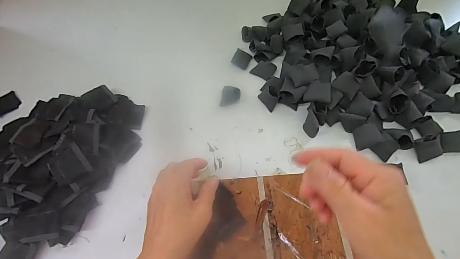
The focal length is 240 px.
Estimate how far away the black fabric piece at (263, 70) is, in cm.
48.4
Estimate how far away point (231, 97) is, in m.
0.45
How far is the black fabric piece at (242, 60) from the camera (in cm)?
50.3
